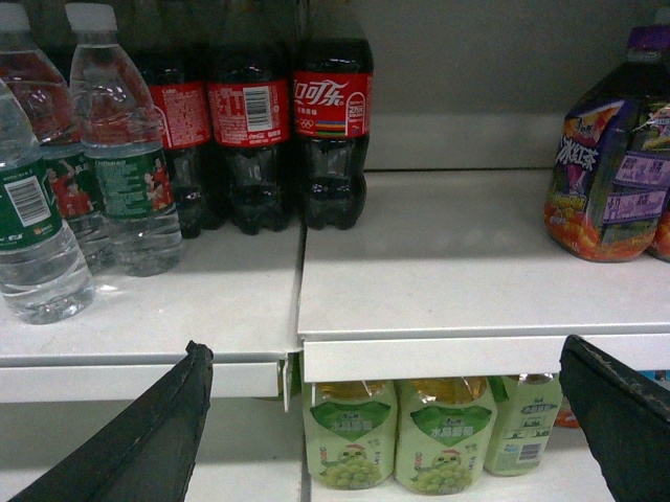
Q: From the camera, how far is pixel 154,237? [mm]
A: about 378 millimetres
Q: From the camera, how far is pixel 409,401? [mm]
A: about 359 millimetres
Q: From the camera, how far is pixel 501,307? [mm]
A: about 337 millimetres
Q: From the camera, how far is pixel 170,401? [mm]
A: about 79 millimetres
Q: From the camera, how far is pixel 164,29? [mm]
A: about 394 millimetres
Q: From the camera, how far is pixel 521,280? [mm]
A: about 368 millimetres
